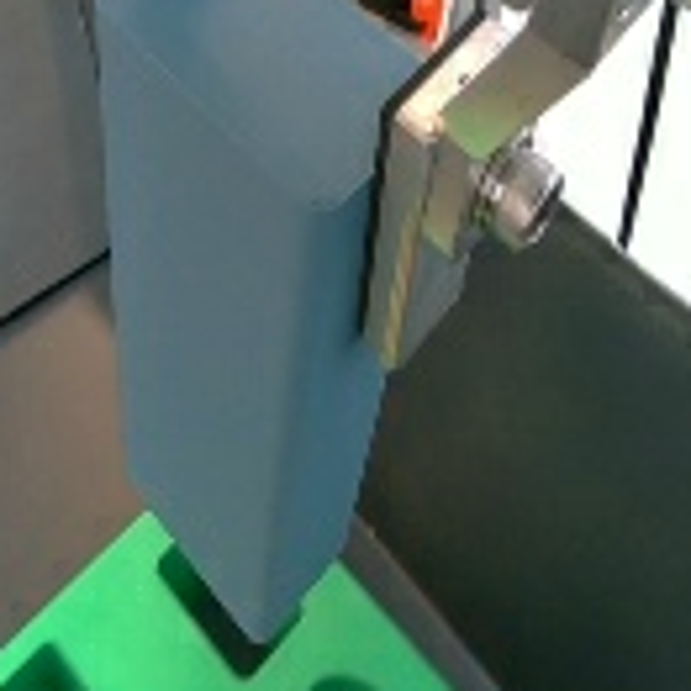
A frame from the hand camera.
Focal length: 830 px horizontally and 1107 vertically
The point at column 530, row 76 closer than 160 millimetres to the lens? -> yes
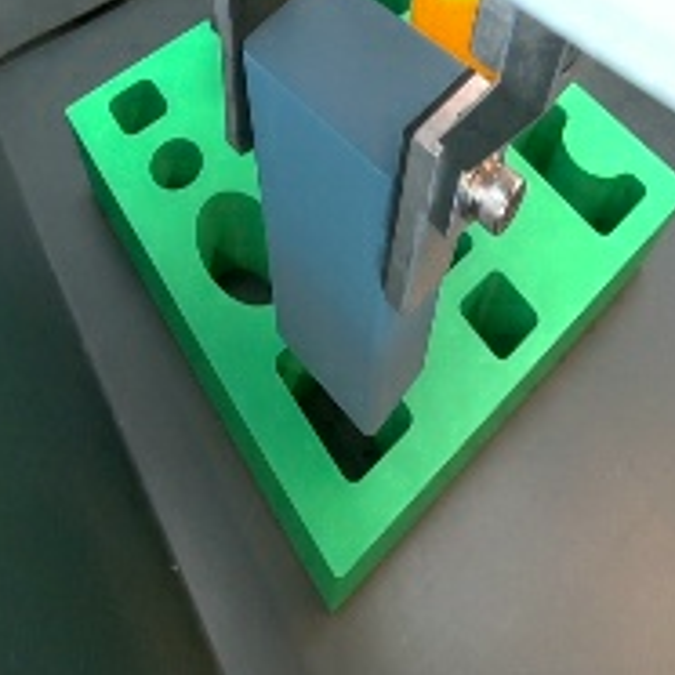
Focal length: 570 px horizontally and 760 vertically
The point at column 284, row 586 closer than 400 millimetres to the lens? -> yes
